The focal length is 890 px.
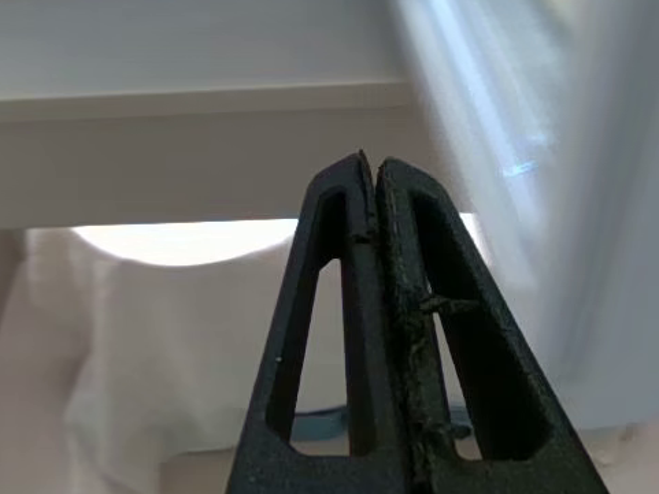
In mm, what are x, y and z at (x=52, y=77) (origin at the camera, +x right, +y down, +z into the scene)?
(-147, -90, 467)

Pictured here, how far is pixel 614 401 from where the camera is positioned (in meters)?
0.277

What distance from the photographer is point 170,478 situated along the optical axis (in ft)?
2.752

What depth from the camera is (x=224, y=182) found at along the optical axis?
0.502 metres

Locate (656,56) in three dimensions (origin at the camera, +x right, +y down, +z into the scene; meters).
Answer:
(0.070, -0.041, 0.195)

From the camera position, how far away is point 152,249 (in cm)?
71.9

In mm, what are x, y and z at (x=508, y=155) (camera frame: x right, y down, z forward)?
(63, -32, 317)

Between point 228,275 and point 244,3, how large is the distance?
272 mm

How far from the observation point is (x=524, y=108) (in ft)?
1.100

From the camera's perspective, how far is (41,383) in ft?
3.017

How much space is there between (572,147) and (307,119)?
10.26 inches

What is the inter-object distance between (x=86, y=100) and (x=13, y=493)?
527mm

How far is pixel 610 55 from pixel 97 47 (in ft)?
1.139

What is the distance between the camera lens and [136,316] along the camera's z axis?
0.748 metres

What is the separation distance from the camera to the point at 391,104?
1.524 ft

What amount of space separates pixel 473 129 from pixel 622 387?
115 mm

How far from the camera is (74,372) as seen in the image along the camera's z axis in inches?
36.49
